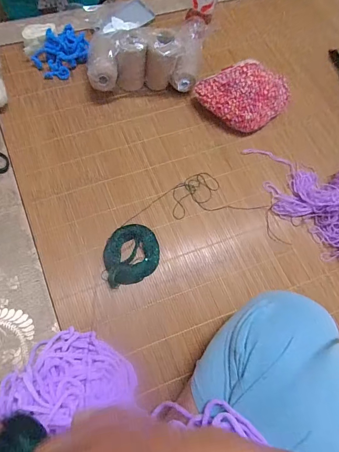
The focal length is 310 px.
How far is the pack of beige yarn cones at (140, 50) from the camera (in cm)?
61.1
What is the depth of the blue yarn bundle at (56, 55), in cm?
66.1
